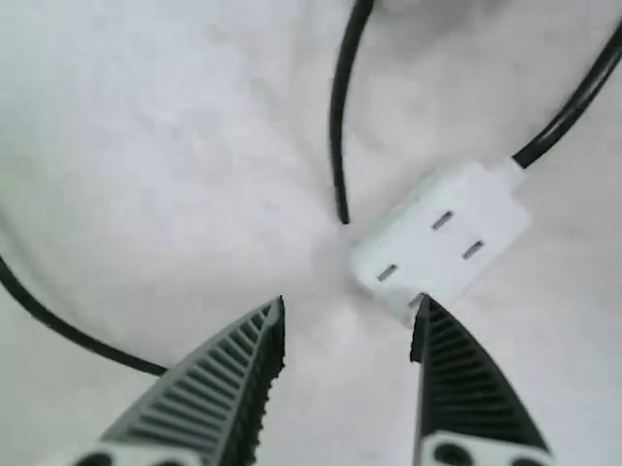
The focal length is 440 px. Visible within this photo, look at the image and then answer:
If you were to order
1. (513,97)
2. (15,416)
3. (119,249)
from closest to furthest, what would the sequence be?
(513,97), (119,249), (15,416)

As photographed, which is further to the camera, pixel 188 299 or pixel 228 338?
pixel 188 299

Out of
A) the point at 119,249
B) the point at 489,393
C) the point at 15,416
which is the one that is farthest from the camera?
the point at 15,416

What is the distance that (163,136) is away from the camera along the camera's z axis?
13.9 centimetres

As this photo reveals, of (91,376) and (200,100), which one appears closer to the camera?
(200,100)

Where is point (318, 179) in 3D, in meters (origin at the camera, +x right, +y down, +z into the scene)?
(0.002, -0.017, 0.142)

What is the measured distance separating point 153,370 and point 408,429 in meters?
0.102

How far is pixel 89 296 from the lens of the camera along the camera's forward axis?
160 mm

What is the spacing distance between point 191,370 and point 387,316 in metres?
0.083

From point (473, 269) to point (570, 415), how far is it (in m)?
0.080

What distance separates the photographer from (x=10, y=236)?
15.3 cm

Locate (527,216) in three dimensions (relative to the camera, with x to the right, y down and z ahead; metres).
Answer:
(0.067, -0.005, 0.138)

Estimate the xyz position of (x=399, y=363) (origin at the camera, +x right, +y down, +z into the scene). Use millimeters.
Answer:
(33, 49, 165)

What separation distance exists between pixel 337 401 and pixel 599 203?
0.380 feet

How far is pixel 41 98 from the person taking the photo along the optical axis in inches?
5.36

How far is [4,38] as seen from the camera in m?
0.131

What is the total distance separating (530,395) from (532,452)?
10.7cm

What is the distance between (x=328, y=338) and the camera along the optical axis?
16.3 cm

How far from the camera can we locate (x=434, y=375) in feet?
0.312

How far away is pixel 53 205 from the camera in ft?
0.487

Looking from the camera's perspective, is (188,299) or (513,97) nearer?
(513,97)

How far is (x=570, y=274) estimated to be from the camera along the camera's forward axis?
0.493 feet

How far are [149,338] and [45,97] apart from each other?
8.9 centimetres
